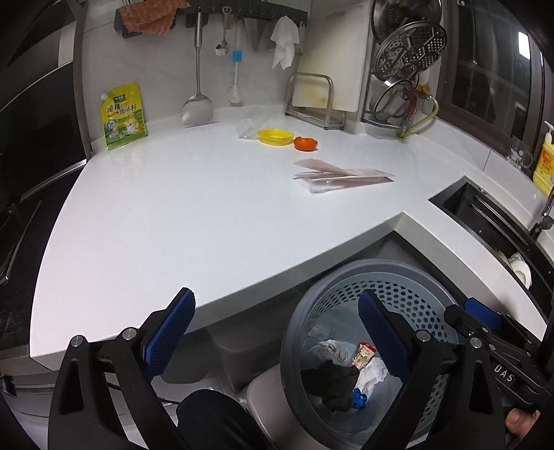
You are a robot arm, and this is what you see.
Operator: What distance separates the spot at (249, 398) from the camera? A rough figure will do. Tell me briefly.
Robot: The spot at (249, 398) lies at roughly 33 cm from the camera.
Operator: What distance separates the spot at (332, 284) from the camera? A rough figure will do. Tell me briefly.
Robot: The spot at (332, 284) lies at roughly 25 cm from the camera.
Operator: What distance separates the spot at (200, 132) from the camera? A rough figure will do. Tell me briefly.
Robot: The spot at (200, 132) lies at roughly 48 cm from the camera.
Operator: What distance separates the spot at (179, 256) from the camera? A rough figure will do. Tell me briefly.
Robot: The spot at (179, 256) lies at roughly 18 cm from the camera.
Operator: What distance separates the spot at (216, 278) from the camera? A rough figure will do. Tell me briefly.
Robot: The spot at (216, 278) lies at roughly 16 cm from the camera.
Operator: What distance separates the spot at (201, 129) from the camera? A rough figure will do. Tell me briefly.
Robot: The spot at (201, 129) lies at roughly 51 cm from the camera.
